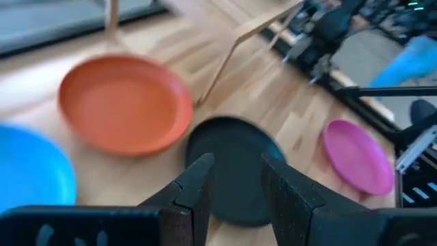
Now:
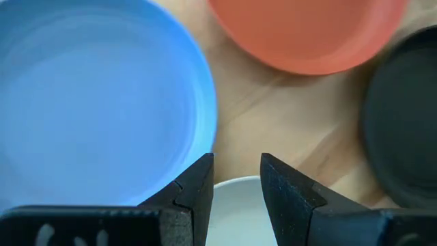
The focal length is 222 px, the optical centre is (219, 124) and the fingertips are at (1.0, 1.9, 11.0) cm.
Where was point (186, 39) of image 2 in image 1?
[50, 145]
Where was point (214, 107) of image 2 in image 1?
[74, 185]
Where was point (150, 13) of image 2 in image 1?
[17, 134]
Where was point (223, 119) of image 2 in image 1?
[84, 194]
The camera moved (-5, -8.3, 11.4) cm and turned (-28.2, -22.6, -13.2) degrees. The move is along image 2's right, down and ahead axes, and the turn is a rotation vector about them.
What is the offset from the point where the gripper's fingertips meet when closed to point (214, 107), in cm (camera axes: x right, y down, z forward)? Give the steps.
Match in image 1: (74, 185)
Lens distortion: small
Corrected for the turn = (74, 185) rotated by (28.2, 22.6, 13.2) degrees = (180, 51)
Shift in y = 51 − 107 = -56 px
Pixels from centre = 51 − 124 = -73 px
Depth = (focal length × move down − pixels from centre × move ahead) / shift = (222 × (-8.3) − (-73) × 11.4) / (-56) = (-1842.6 − (-832.2)) / (-56) = -1010.4 / (-56) = 18.0 cm
Right of the camera = (x − centre x) × depth / focal length = (214 − 219) × 18.0 / 222 = -0.4 cm
Down from the camera = (y − centre y) × depth / focal length = (107 − 124) × 18.0 / 222 = -1.4 cm
From the fingertips = (right, down, depth) − fingertips = (-0.4, -1.4, 18.0) − (1.0, 1.9, 11.0) = (-1.4, -3.3, 7.0) cm
Between the fingers? no
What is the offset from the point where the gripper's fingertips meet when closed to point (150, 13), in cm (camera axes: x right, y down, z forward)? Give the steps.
Match in image 1: (17, 134)
Lens distortion: small, but the shift is too small to rely on once the turn is undone
Estimated depth ≈ 19.1 cm
Right of the camera ≈ -6.0 cm
Down from the camera ≈ -9.7 cm
From the fingertips = (right, down, depth) − fingertips = (-6.0, -9.7, 19.1) − (1.0, 1.9, 11.0) = (-7.0, -11.6, 8.1) cm
Between the fingers? no
